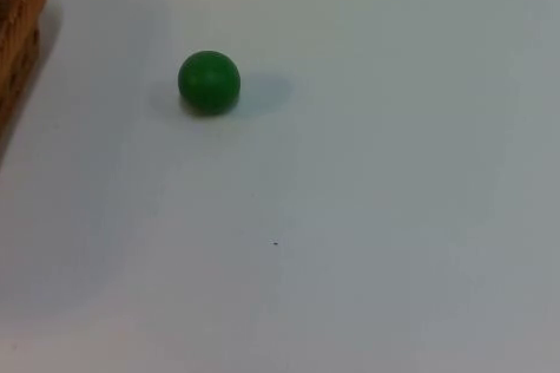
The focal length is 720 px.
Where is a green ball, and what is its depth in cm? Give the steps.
Pixel: (209, 76)
Endpoints: (209, 51), (209, 113)
Size in the image = 113 - 51 = 62 px
True size: about 4.4 cm
Depth = focal length * true size / size in the image = 720 * 4.4 / 62 = 51.1 cm
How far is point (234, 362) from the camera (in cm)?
39.6
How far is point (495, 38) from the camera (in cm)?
57.0
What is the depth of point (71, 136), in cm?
51.1
